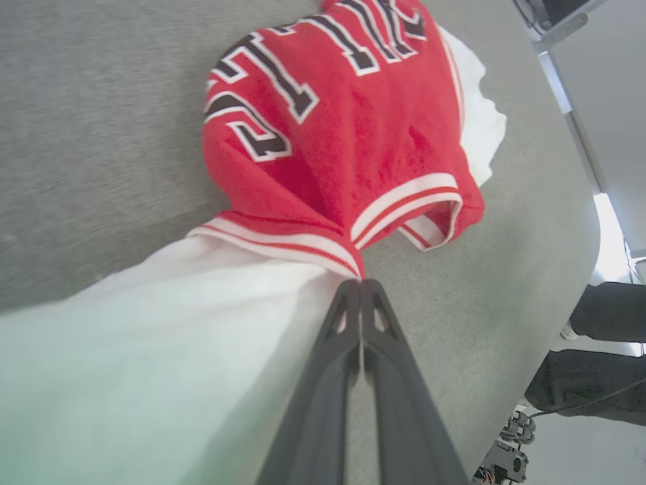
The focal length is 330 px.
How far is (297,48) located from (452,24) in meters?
0.297

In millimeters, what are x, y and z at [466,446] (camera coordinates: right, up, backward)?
(113, -163, -251)

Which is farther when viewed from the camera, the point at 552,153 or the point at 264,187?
the point at 552,153

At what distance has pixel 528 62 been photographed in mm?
458

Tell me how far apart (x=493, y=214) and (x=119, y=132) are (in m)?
0.303

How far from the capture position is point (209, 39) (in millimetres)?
203

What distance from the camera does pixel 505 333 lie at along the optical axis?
295 mm

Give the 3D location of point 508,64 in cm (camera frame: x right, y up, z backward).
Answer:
(25.3, 24.5, -41.5)

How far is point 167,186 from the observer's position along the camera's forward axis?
0.173 meters

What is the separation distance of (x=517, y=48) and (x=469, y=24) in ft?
0.410

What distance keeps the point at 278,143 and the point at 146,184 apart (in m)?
0.067

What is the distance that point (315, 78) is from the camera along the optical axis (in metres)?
0.160

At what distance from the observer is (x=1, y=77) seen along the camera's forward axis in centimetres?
15.2

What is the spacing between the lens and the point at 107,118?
167 mm

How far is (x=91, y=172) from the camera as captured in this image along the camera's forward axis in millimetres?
159

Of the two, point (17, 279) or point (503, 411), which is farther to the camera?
point (503, 411)

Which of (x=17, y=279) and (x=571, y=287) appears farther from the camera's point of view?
(x=571, y=287)
